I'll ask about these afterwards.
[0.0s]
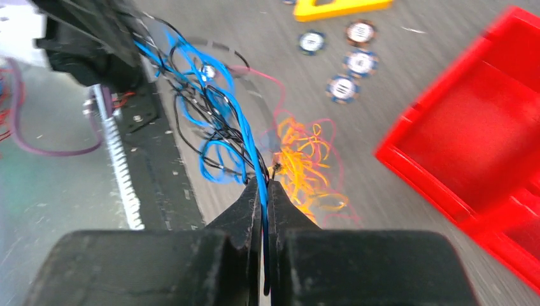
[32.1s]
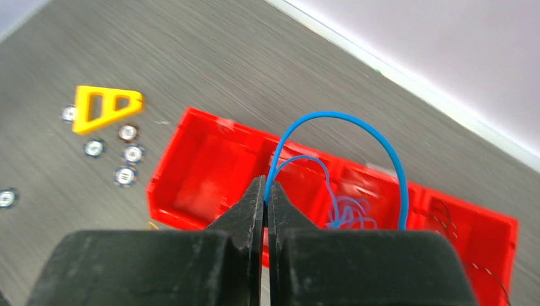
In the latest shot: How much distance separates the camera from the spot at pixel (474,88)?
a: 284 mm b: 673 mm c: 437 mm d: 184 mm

c

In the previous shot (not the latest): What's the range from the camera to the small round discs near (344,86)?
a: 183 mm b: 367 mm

b

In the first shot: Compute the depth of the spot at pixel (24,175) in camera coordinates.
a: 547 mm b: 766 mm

a

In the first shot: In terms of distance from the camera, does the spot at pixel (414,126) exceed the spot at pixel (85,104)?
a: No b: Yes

a

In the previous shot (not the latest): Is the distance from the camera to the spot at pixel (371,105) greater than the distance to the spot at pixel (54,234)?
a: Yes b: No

b

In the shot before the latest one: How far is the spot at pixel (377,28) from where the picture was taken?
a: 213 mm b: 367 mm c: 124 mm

b

